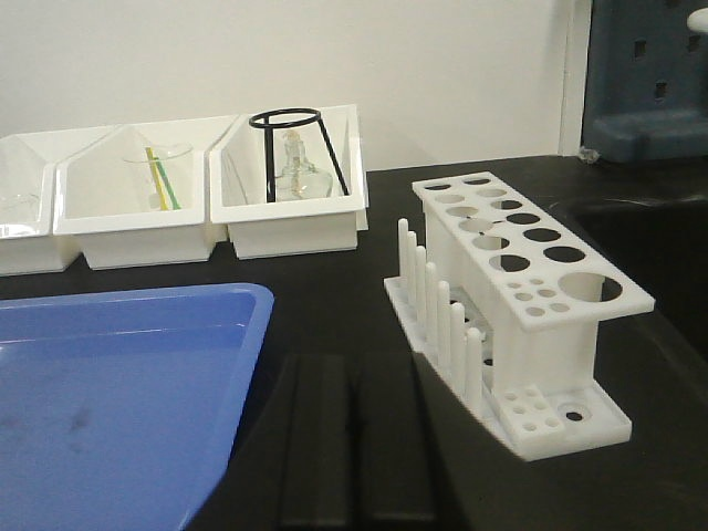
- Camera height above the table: 0.26 m
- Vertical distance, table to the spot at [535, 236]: 0.09 m
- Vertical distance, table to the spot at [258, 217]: 0.06 m
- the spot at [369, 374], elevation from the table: 0.19 m
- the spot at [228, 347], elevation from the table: 0.00 m
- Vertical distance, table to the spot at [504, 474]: 0.20 m
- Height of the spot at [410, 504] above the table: 0.19 m
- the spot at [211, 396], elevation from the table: 0.00 m
